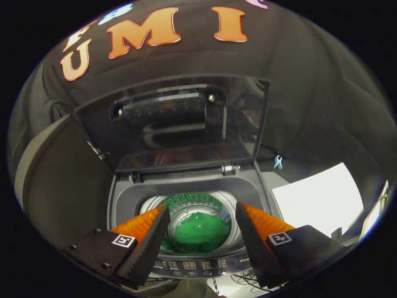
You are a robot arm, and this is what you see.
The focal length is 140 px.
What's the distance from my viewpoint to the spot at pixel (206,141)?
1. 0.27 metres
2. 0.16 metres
1
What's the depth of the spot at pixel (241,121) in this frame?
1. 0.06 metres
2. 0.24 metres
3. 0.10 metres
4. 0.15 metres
2
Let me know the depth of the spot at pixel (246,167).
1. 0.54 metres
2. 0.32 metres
2
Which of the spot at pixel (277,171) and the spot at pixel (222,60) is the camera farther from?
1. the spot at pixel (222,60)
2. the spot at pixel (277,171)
2
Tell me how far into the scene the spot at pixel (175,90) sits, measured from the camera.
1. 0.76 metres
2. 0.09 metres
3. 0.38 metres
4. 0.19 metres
4
